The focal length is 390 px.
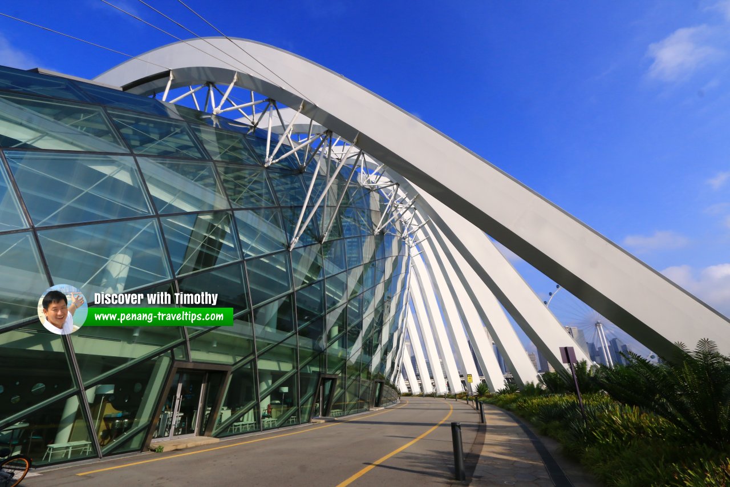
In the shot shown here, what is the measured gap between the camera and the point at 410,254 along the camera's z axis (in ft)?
114

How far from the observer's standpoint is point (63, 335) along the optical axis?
7668 mm

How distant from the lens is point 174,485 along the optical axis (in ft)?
19.8

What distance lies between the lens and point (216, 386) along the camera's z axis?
1102cm

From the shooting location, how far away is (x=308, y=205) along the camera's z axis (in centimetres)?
1708

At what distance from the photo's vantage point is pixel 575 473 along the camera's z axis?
6.72 meters

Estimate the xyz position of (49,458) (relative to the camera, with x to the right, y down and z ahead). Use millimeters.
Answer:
(-5799, 3939, 7180)

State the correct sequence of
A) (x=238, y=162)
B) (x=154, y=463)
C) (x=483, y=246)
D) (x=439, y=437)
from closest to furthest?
(x=154, y=463), (x=439, y=437), (x=238, y=162), (x=483, y=246)

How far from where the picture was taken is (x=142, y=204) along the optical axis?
9773 millimetres

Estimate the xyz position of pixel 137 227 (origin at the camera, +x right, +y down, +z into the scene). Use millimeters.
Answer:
(-5474, -385, 9414)

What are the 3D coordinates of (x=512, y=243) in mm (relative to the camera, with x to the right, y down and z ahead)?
(3527, 0, 9352)

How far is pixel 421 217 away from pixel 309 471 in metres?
24.7

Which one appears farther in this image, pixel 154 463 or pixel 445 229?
pixel 445 229

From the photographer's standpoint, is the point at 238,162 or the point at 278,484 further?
the point at 238,162

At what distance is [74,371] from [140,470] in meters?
2.43

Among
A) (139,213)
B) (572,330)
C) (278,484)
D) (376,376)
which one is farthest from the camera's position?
(572,330)

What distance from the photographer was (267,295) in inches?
502

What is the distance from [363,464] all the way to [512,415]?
13.9 meters

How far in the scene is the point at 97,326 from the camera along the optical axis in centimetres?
820

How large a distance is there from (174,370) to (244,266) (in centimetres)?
362

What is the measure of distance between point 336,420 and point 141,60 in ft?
61.4

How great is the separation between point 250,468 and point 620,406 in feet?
27.5

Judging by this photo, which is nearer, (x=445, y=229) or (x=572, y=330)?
(x=445, y=229)
